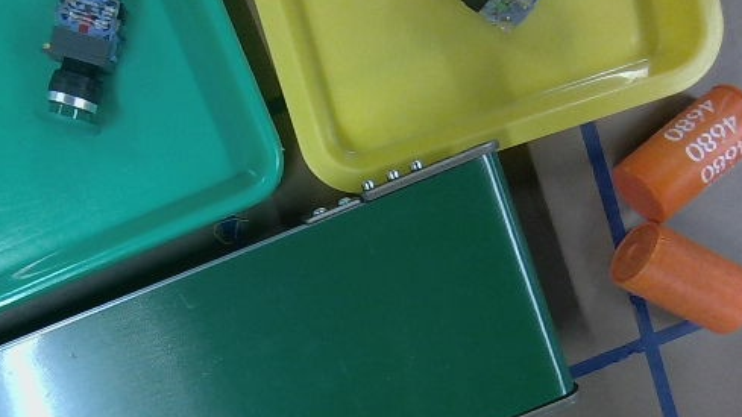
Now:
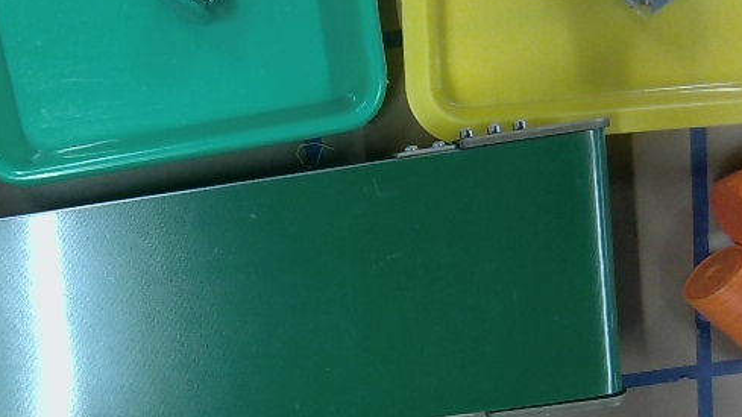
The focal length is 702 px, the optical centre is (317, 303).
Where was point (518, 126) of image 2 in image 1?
[414, 168]
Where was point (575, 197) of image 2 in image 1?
[485, 221]
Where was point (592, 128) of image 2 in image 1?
[484, 153]
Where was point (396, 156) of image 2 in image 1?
[309, 222]
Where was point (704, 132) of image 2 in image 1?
[593, 125]
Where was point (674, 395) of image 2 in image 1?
[627, 371]
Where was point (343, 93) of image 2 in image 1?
[244, 168]
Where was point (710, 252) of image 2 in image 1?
[626, 231]
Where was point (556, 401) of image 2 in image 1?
[515, 414]
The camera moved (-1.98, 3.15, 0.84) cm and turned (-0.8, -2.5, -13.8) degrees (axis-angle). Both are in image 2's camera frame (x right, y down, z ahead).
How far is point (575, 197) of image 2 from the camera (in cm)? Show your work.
Same point in image 1: (485, 221)
Lens distortion: small
Corrected for the turn = (485, 221) rotated by (0.8, 2.5, 13.8) degrees = (534, 257)
Disparity in y = 257 - 197 = 60 px
Pixels from centre = 257 - 303 = -46 px
Depth = (focal length · move down - pixels from centre · move ahead) / disparity = (702 · 3.15 - (-46) · 0.84) / 60 = (2211.3 - (-38.64)) / 60 = 2249.94 / 60 = 37.5 cm
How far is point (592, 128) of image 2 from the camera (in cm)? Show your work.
Same point in image 1: (484, 153)
Lens distortion: small
Corrected for the turn = (484, 153) rotated by (0.8, 2.5, 13.8) degrees = (550, 189)
Disparity in y = 189 - 128 = 61 px
Pixels from centre = 189 - 303 = -114 px
Depth = (focal length · move down - pixels from centre · move ahead) / disparity = (702 · 3.15 - (-114) · 0.84) / 61 = (2211.3 - (-95.76)) / 61 = 2307.06 / 61 = 37.8 cm
